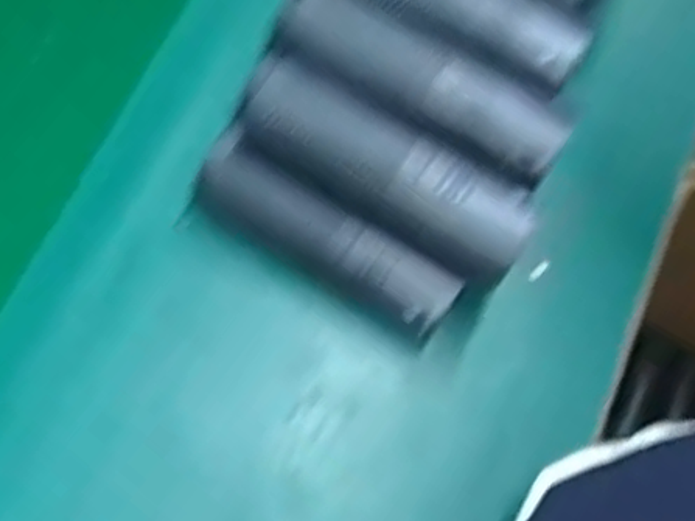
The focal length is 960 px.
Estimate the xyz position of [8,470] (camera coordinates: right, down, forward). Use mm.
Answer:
(-231, 143, 659)

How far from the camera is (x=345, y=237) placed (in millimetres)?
545

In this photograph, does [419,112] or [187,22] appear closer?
[419,112]

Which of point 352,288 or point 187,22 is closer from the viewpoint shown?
point 352,288

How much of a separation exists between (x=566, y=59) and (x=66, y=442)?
0.421 metres

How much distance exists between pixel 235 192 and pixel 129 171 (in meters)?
0.149

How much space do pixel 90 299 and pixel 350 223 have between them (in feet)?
0.780

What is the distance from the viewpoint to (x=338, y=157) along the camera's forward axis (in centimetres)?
51.8

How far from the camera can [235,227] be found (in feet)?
1.897

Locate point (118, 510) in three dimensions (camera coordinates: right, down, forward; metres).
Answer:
(-0.156, 0.171, 0.661)

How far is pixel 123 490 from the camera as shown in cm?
66.5

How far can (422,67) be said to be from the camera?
1.712 ft

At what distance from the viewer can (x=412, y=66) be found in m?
0.524

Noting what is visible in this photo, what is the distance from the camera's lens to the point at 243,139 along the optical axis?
0.532 metres

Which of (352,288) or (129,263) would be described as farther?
(129,263)

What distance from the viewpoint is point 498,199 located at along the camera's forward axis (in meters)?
0.498

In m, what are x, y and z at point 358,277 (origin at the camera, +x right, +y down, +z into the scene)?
(0.006, 0.010, 0.557)

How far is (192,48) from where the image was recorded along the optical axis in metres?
0.641

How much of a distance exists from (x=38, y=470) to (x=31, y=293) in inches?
4.82

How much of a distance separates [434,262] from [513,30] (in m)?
0.139

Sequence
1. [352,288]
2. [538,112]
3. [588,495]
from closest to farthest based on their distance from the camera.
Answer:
[588,495]
[538,112]
[352,288]

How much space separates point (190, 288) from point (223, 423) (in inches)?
3.86

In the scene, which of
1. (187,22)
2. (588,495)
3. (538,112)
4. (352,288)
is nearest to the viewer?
(588,495)
